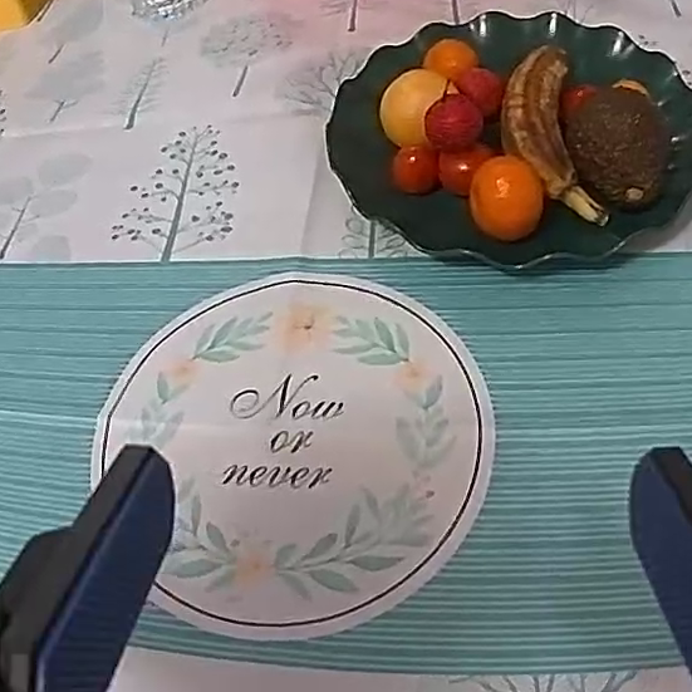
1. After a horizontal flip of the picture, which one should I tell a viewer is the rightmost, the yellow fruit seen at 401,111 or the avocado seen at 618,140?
The yellow fruit
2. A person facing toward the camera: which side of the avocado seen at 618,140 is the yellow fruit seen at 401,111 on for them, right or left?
Right
